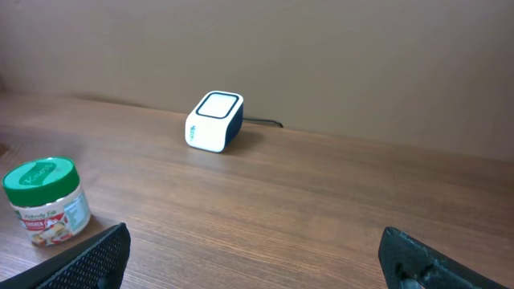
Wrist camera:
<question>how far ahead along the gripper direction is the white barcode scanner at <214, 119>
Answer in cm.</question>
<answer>40.5</answer>
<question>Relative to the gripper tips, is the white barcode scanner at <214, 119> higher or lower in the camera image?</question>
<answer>higher</answer>
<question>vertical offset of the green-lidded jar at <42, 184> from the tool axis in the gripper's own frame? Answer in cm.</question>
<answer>8.0 down</answer>
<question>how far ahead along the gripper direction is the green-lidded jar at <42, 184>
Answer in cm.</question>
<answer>15.5</answer>
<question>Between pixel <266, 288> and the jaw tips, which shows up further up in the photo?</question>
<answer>the jaw tips</answer>
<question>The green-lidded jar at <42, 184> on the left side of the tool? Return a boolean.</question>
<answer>true</answer>
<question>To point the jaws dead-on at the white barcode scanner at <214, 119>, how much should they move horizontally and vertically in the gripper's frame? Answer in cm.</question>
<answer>8.0 to the left, then 9.5 down</answer>
